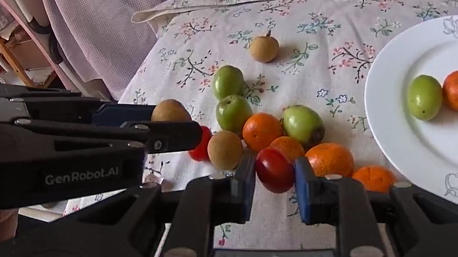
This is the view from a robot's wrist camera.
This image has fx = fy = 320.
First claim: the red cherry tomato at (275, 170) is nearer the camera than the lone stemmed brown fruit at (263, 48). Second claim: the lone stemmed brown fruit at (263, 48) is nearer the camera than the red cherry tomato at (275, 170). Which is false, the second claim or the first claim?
The second claim.
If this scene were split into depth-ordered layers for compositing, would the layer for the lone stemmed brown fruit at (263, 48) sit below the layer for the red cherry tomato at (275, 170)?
Yes.
